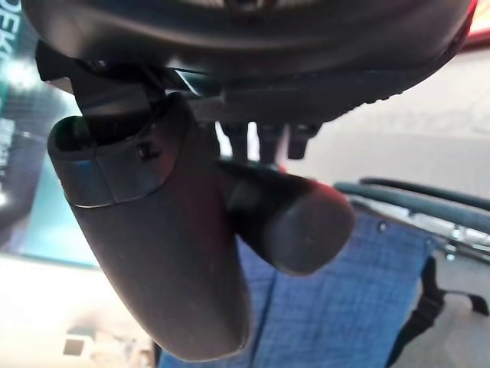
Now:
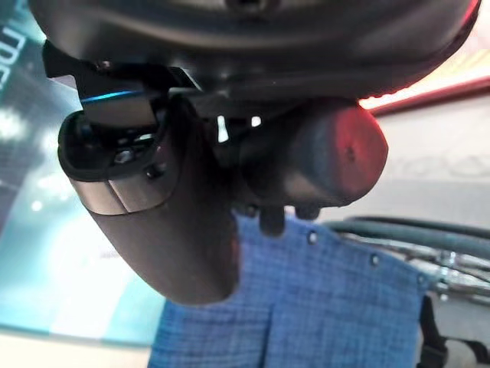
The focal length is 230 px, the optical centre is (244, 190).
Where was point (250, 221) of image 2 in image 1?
hidden
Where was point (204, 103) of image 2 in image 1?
on the gripper
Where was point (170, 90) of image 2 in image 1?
on the gripper
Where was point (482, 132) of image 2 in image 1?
out of view
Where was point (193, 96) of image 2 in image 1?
on the gripper
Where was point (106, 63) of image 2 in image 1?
on the gripper
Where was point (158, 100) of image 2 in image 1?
on the gripper
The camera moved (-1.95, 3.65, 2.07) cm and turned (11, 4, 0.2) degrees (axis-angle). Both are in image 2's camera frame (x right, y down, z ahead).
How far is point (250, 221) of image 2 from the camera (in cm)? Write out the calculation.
In image 1: hidden, so can't triangulate
Estimated depth ~ 21.9 cm
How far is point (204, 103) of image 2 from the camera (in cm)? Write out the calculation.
In image 1: it moves with the camera, so can't triangulate
Estimated depth ~ 6.8 cm
